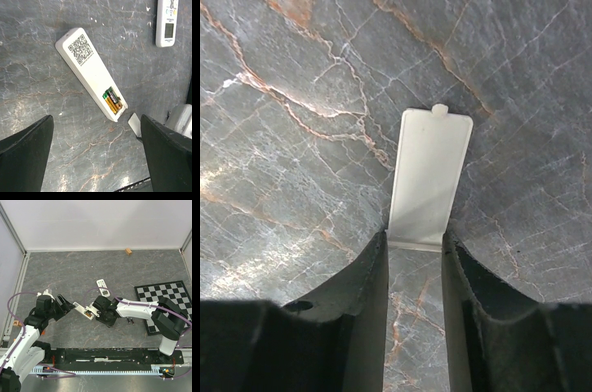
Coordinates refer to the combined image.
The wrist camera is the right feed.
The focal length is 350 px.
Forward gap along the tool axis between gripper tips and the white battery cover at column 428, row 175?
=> 0.008 m.
